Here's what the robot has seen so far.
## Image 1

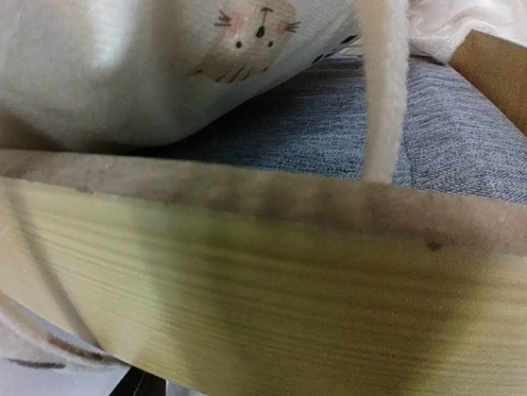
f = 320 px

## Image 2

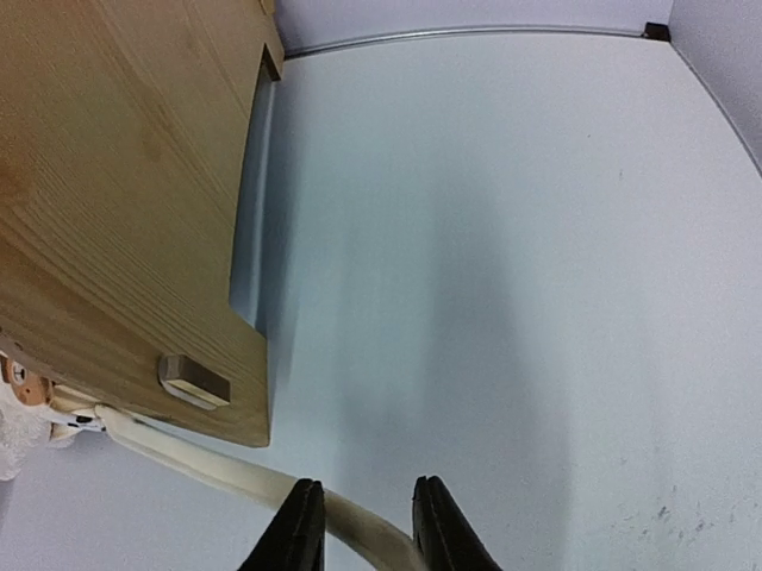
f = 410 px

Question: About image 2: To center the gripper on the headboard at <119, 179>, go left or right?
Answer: Left

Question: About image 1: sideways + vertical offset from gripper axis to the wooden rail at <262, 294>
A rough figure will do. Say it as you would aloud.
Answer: Right by six millimetres, then up by fifty-five millimetres

